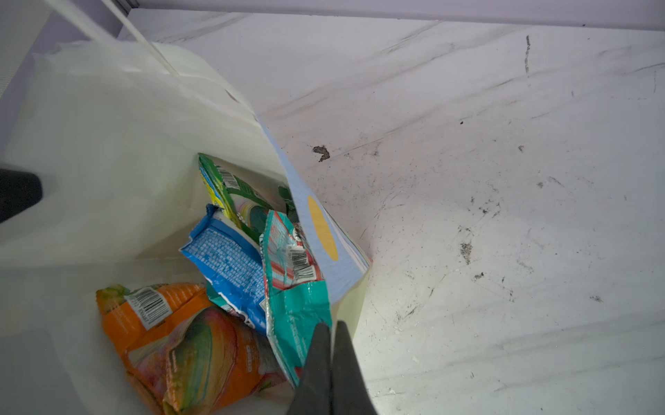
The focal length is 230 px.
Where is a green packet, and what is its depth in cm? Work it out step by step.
Position in the image: (246, 208)
Opposite edges: (220, 207), (244, 181)
Span in pixels = sqrt((244 - 220)^2 + (207 - 181)^2) = 35 px
Physical span ≈ 3.6 cm
Depth = focal length * physical span / span in pixels = 230 * 3.6 / 35 = 23.7 cm
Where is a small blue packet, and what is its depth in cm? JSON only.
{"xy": [222, 251], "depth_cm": 18.4}
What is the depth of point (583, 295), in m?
0.294
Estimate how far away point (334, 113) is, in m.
0.406
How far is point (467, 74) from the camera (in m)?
0.391
